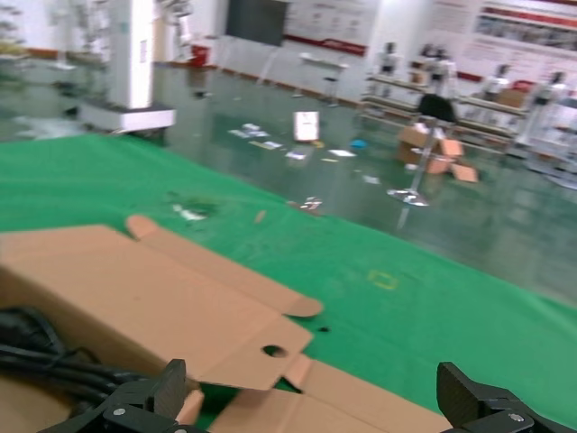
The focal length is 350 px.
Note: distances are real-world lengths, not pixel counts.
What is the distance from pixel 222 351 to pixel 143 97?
3129 millimetres

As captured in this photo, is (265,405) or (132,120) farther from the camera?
(132,120)

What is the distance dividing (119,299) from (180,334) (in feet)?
0.240

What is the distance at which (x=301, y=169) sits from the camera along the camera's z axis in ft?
11.228

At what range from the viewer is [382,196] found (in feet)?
10.621

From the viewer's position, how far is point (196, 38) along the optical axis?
653.2cm

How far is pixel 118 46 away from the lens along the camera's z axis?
8.855ft

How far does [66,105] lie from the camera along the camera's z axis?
3.631 metres

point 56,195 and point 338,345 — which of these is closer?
point 338,345

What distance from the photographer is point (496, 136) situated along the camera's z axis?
17.397ft

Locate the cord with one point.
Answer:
[36, 355]

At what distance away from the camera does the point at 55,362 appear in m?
0.267

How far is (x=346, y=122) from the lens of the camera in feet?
17.909

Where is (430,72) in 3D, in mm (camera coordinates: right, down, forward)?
(2150, -2245, 5384)

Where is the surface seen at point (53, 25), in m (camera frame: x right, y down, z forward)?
(-3.292, -2.686, 4.856)

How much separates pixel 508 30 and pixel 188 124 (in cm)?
453.7

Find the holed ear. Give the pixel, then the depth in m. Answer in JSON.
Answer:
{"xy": [271, 350], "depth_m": 0.335}

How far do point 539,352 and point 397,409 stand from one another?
25.8 cm
